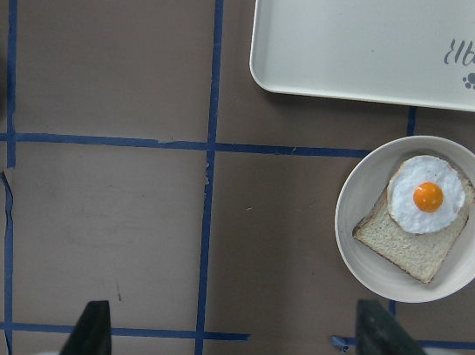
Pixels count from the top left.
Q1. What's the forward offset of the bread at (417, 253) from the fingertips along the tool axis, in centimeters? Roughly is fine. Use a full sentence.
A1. Along the tool axis, the bread at (417, 253) sits beyond the tool tip by 32 cm.

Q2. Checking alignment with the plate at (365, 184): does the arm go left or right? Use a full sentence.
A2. The plate at (365, 184) lies to the gripper's right.

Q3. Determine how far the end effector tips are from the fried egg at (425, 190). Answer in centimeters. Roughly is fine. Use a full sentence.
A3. Distance from the claw tips to the fried egg at (425, 190) is estimated at 39 cm.

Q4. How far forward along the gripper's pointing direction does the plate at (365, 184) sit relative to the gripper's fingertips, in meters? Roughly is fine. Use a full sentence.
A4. The approach-axis offset between the TCP and the plate at (365, 184) is 0.33 m.

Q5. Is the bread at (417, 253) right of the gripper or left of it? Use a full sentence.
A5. Relative to the gripper, the bread at (417, 253) is on the right.

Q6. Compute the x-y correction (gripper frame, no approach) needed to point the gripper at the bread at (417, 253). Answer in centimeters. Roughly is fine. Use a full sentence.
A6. Aligning the claw with the bread at (417, 253) in the tool frame takes 25 cm to the right and 8 cm down.

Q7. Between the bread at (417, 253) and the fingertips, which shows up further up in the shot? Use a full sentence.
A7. The bread at (417, 253) is further up in the shot.

